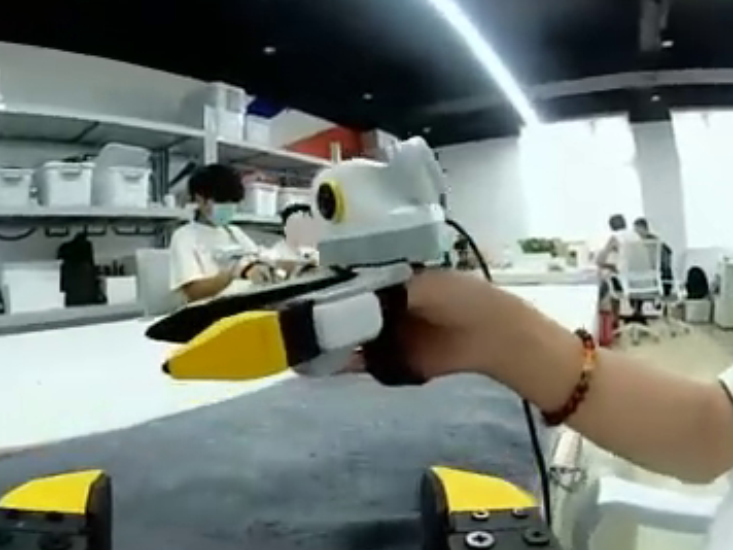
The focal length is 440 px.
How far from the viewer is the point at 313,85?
159.88 inches

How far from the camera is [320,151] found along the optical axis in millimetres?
4788

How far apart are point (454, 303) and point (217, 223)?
1.74 metres

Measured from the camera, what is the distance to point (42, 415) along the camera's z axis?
34.1 cm

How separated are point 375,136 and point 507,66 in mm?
1968

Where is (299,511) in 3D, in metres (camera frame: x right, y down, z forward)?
(-0.033, 0.138, 0.226)

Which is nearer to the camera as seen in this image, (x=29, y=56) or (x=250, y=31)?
(x=29, y=56)

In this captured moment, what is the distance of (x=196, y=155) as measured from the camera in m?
3.18

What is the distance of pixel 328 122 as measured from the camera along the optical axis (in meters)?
5.01

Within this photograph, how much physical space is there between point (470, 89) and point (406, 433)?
4.92m

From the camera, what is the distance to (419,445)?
326 millimetres

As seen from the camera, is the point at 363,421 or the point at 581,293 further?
the point at 581,293

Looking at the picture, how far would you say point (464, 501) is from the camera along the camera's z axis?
9.4 cm

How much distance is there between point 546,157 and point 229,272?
528.2 cm

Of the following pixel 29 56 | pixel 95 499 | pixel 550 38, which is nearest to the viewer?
pixel 95 499

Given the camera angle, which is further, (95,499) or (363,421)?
(363,421)

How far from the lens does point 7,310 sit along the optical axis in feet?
5.51

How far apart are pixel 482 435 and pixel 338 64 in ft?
13.10

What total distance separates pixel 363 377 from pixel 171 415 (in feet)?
0.78

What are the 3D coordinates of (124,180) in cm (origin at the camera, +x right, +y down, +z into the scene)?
(-134.3, -55.4, 214.7)

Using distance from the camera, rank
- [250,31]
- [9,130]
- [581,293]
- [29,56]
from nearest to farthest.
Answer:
[581,293] → [9,130] → [29,56] → [250,31]

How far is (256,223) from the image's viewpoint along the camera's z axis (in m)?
3.31

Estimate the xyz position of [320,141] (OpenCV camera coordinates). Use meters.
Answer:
(-0.488, -1.530, 4.815)
